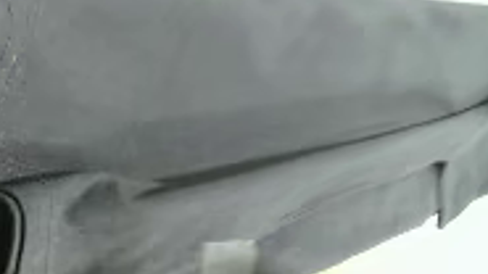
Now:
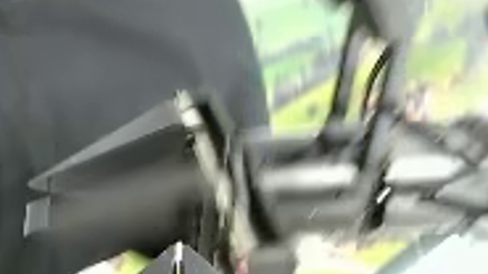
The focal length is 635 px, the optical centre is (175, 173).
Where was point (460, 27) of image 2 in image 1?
out of view
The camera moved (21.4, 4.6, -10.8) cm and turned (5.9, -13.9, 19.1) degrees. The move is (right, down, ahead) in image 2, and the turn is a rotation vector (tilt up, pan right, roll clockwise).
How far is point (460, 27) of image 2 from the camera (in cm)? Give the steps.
Same point in image 1: out of view, so can't triangulate
Depth by eye ≈ 73.1 cm
